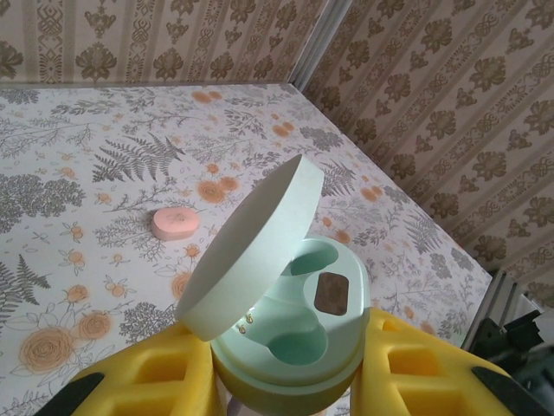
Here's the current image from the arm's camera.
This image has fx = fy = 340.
Comparing the point at column 280, row 257 with the point at column 363, row 59, the object at greater depth is the point at column 363, row 59.
Measured from the camera, the farther of the point at column 238, row 255 and the point at column 425, row 27 is the point at column 425, row 27.
The depth of the point at column 212, row 285 is 6.2 cm.
The nearer to the camera, of the point at column 249, row 250 and the point at column 290, row 320, is the point at column 249, row 250.
Seen from the camera, the mint-green round plastic charging case at column 294, row 342 lies at a depth of 8.0 cm.
